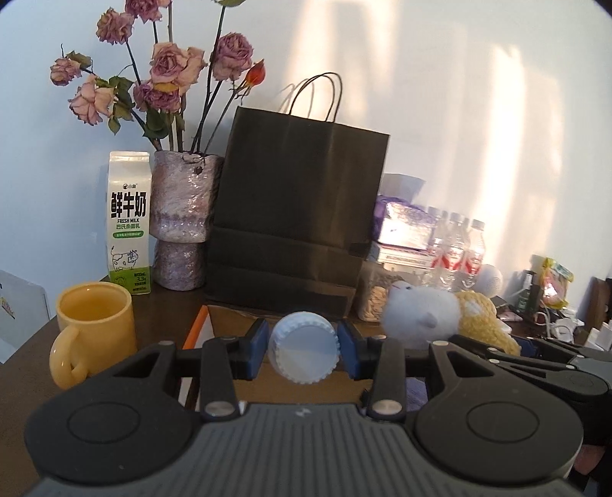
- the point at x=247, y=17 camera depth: 427 millimeters
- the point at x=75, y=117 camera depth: 454 millimeters
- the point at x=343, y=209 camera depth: 450 millimeters
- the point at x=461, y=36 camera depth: 451 millimeters
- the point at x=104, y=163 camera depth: 495 millimeters
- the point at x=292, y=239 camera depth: 463 millimeters
